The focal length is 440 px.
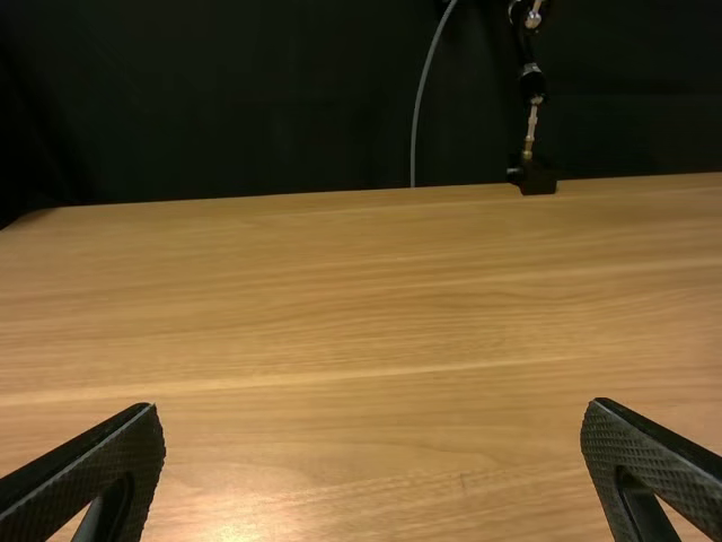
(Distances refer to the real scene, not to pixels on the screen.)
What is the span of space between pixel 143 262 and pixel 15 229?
21.7 centimetres

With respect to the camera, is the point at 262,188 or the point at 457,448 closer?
the point at 457,448

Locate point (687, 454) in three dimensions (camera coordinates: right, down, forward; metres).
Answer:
(0.046, 0.027, 0.063)

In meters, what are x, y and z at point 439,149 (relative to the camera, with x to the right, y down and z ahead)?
(0.115, -0.184, 0.682)

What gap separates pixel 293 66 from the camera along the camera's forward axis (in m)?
0.610

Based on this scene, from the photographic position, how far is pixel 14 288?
1.364 feet

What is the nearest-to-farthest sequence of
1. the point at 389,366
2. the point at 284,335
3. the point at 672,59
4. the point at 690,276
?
the point at 389,366 → the point at 284,335 → the point at 690,276 → the point at 672,59

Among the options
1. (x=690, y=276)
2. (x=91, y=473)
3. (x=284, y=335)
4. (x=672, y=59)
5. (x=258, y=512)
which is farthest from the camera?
(x=672, y=59)

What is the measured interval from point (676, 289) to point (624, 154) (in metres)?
0.413

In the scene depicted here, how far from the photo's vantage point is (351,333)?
1.139 feet

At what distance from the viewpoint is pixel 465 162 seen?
0.693 meters

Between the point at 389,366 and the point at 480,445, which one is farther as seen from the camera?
the point at 389,366

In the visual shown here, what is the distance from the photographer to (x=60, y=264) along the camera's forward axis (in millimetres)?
454

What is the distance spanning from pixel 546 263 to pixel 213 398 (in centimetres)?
32.2

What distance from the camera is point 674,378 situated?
11.68 inches

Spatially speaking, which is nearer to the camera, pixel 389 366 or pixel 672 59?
pixel 389 366

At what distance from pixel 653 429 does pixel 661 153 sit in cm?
81.1

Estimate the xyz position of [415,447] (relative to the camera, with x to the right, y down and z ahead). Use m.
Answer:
(0.030, 0.104, 0.257)

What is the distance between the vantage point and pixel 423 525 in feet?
0.716

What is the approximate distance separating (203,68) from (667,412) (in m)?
0.638

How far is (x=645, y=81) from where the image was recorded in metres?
0.662

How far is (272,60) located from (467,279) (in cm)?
41.9

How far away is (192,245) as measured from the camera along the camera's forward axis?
0.480m
